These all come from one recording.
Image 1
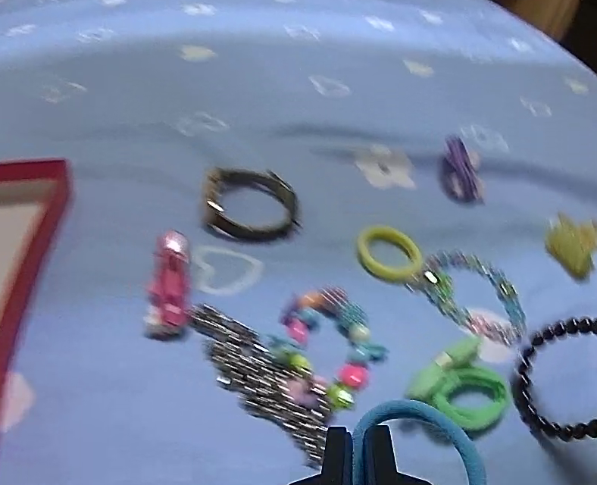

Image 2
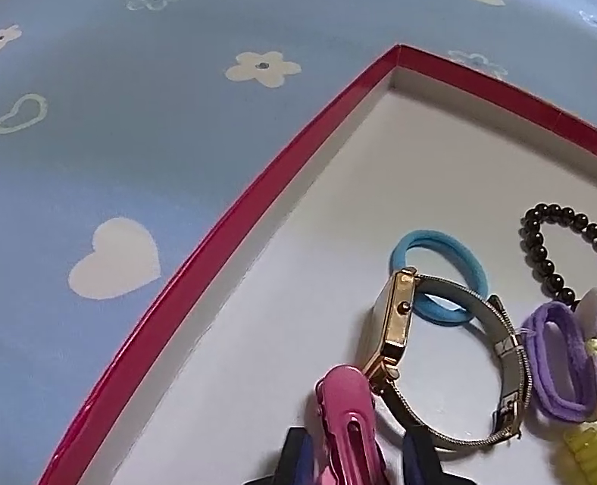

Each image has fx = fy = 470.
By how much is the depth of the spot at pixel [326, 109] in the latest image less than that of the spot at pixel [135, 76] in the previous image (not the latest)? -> 8.3 in.
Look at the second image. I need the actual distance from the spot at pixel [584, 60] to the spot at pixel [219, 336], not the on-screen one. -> 14.4 in.
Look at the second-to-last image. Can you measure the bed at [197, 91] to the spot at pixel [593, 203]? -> 13.9 in.
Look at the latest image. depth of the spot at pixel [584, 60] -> 12.7 in.
